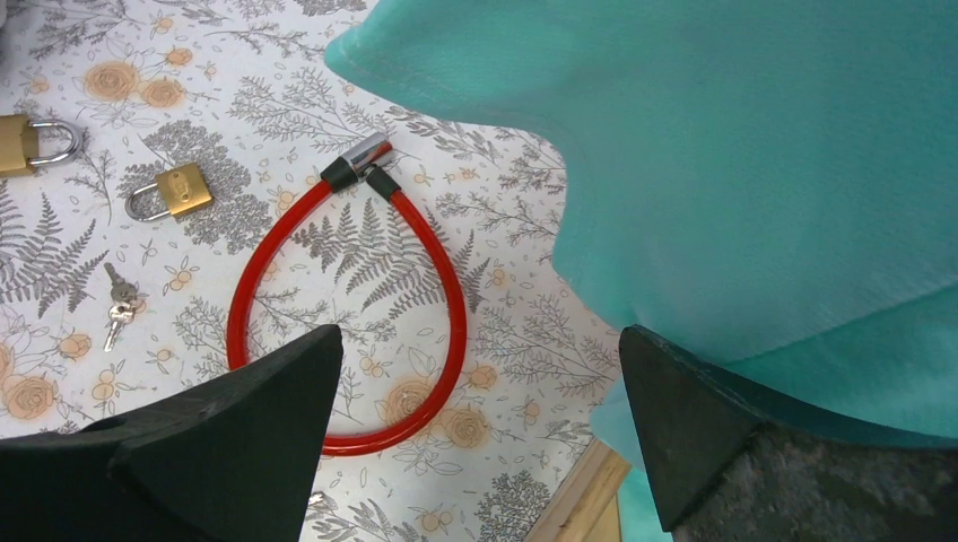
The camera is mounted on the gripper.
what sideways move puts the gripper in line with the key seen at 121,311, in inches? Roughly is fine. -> left 10 in
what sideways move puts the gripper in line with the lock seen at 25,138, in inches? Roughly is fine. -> left 13 in
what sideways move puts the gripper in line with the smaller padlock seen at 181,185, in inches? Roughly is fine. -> left 9 in
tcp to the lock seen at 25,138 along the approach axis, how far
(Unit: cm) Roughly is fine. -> ~23 cm
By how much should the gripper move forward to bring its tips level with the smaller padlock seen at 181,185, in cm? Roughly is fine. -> ~21 cm
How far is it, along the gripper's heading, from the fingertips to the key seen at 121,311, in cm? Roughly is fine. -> ~12 cm
